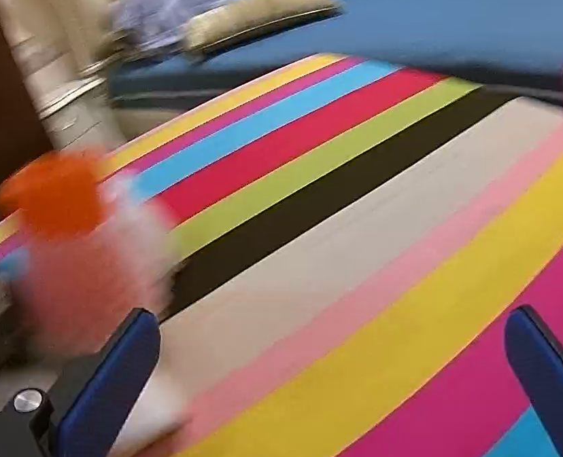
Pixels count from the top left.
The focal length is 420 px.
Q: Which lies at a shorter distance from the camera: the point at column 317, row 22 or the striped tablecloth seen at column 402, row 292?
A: The striped tablecloth seen at column 402, row 292
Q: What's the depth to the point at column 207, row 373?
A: 8.0 inches
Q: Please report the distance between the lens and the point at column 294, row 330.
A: 8.3 inches
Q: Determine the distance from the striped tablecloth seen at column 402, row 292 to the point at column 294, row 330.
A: 2.3 inches
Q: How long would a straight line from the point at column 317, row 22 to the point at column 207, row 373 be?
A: 54.8 inches
